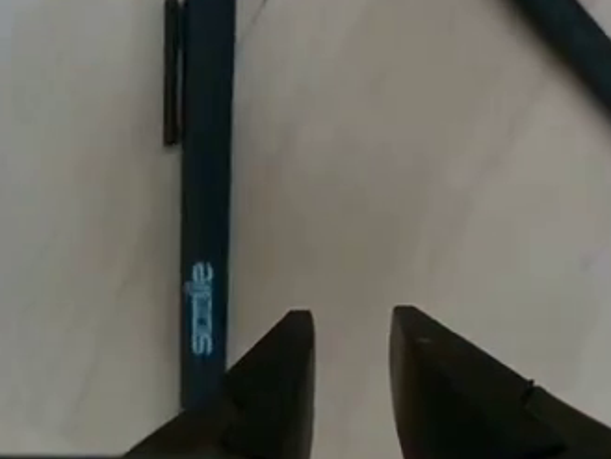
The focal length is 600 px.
Operator: Alignment to the black pen @ (x=205, y=166), two components please: lateral and vertical.
Robot: left 27 millimetres / up 24 millimetres
Operator: What's the z-distance of the black pen @ (x=205, y=166) from the camera?
Robot: 125 millimetres
